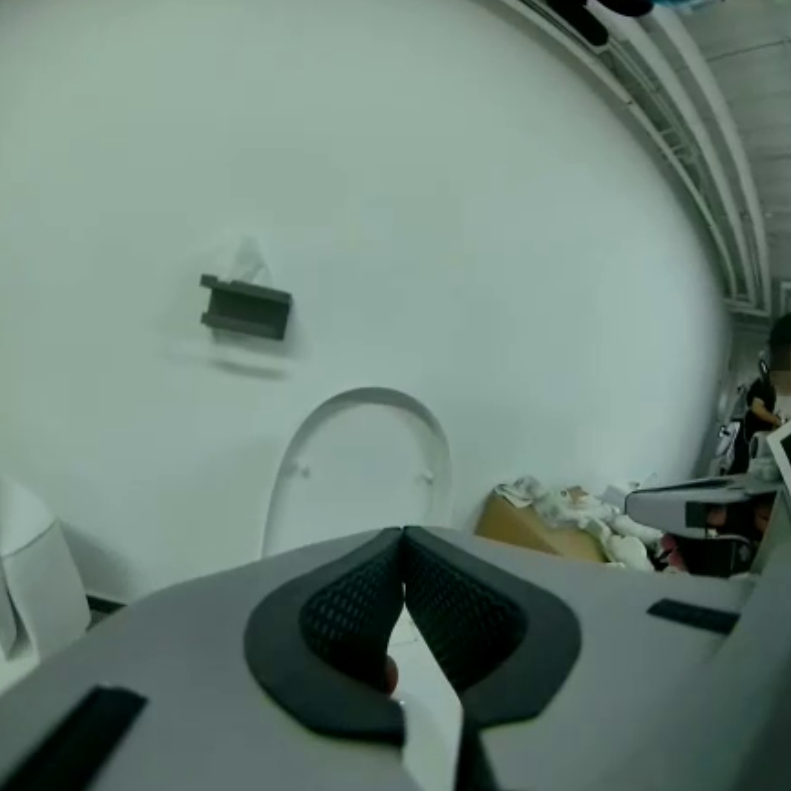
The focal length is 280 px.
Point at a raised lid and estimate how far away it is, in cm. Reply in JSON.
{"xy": [355, 466], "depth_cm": 50.1}
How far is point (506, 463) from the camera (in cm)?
86.3
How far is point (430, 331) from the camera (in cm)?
66.1
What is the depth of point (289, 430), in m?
0.612
